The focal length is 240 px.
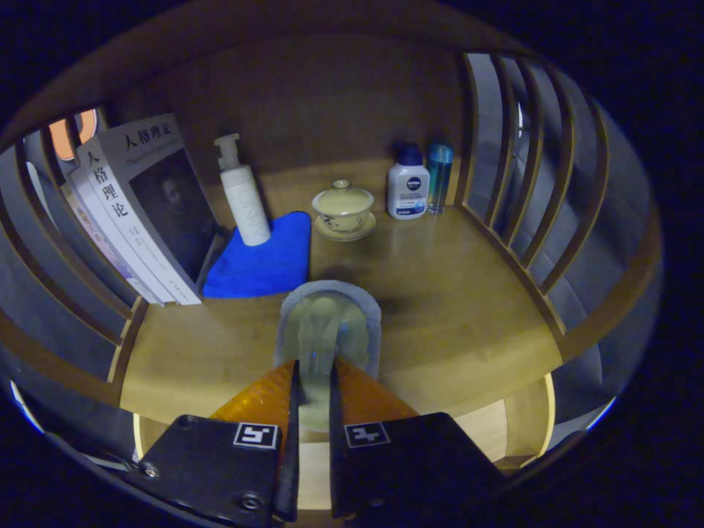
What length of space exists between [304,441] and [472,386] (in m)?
0.161

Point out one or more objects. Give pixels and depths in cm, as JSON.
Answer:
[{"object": "countertop", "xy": [457, 293], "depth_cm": 25.9}]

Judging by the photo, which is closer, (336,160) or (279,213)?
(336,160)

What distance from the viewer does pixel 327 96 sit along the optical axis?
23.5cm

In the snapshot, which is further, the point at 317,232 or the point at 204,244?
the point at 317,232

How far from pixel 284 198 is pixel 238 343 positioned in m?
0.254

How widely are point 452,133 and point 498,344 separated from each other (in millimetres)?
348

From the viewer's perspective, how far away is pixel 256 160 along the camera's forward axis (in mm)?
288

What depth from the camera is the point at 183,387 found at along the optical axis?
16.5 cm

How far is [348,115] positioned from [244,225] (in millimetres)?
234

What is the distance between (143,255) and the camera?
0.593 ft

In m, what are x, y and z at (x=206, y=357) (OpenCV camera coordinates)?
(-0.152, 0.117, 0.198)

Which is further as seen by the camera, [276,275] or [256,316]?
[276,275]

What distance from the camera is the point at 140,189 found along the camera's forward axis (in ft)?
0.487

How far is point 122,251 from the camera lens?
0.548 feet

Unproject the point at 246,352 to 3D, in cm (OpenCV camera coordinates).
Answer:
(-10.4, 10.5, 20.8)

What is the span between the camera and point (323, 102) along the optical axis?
0.791 feet

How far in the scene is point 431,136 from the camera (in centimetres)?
30.1
